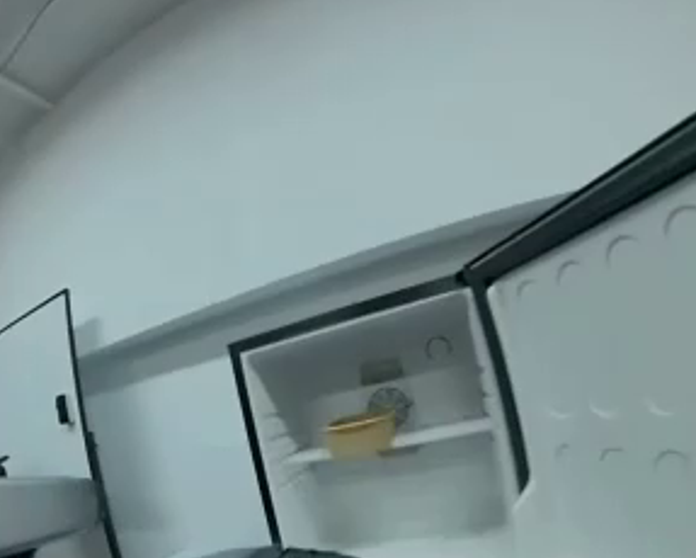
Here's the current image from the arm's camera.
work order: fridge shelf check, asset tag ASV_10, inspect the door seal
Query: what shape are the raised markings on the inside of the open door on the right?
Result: curved
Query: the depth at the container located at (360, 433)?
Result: 51.4cm
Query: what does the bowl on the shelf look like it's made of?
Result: probably plastic
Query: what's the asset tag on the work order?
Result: ASV_10
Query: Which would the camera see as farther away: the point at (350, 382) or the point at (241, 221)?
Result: The point at (241, 221)
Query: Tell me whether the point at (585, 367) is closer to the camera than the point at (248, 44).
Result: Yes
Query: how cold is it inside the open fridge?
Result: a photo can't show the temperature, so i can't tell.
